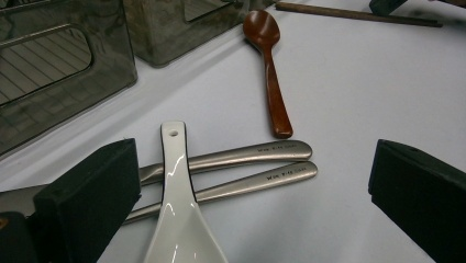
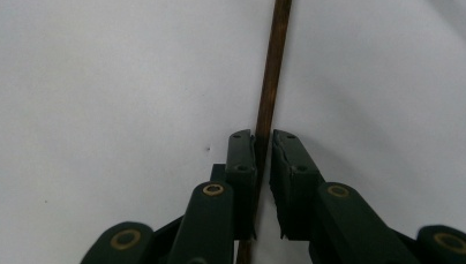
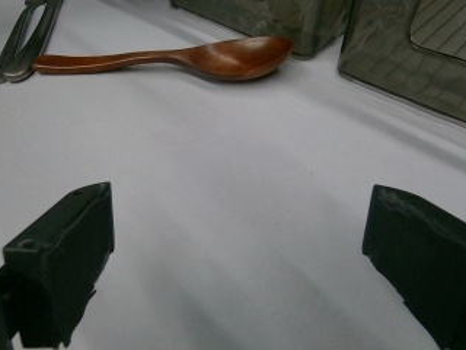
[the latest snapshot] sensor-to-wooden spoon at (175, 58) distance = 204 mm.
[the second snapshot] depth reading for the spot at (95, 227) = 110 mm.
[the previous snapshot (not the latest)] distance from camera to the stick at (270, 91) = 104 mm.
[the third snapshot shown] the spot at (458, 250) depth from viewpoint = 66 mm.
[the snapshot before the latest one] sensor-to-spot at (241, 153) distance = 77 mm.
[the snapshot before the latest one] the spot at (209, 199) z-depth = 63 mm.
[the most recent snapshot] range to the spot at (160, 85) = 204 mm.
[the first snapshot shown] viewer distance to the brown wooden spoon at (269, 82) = 211 mm.
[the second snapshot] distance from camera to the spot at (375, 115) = 103 mm.
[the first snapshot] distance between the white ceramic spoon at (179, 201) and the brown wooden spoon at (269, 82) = 131 mm.
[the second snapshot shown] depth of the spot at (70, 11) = 106 mm.
